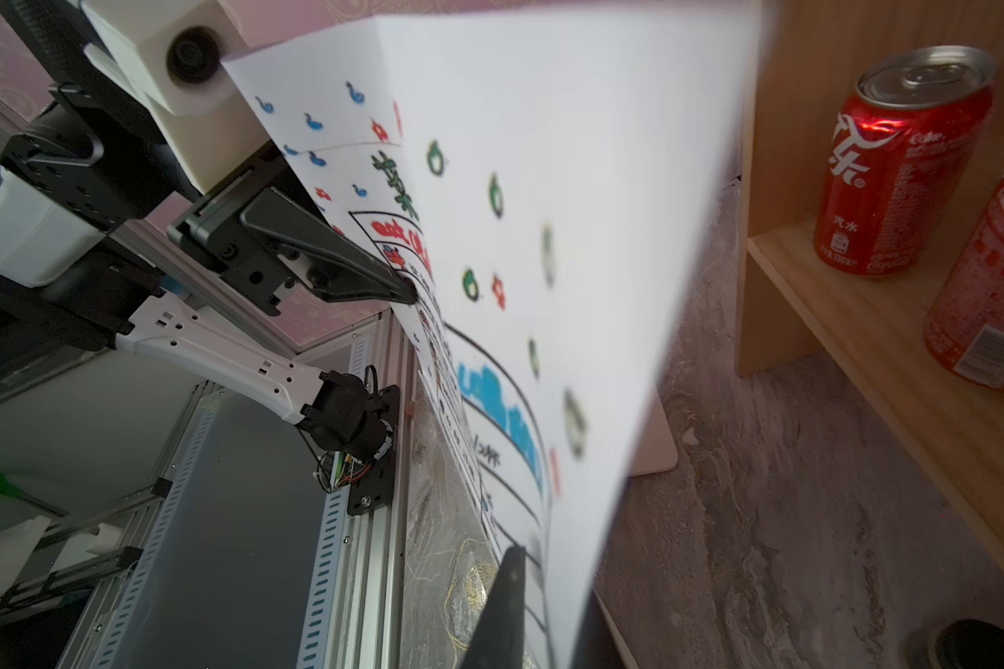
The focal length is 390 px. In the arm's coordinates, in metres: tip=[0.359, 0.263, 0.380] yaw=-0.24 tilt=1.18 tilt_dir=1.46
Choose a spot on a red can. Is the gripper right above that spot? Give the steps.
Red can: pixel (913, 117)
Where the gripper would land: (537, 566)
Gap right in the image: about 0.187 m
Gap up in the image: about 0.189 m
Image right, in the arm's axes = (cos(yaw), sin(yaw)) = (cos(-0.24), sin(-0.24)) = (0.971, -0.238)
Image up, in the arm's axes = (-sin(yaw), cos(yaw)) = (0.238, 0.971)
Move = gap right * image right + gap up * image up = 0.187 * (0.971, -0.238) + 0.189 * (0.238, 0.971) = (0.227, 0.139) m
Goal = tip + move = (0.359, 0.263) + (0.227, 0.139) = (0.586, 0.402) m
Distance to move = sqrt(0.227^2 + 0.139^2) = 0.266 m
Lined up (within 0.02 m)? 0.266 >= 0.02, so no
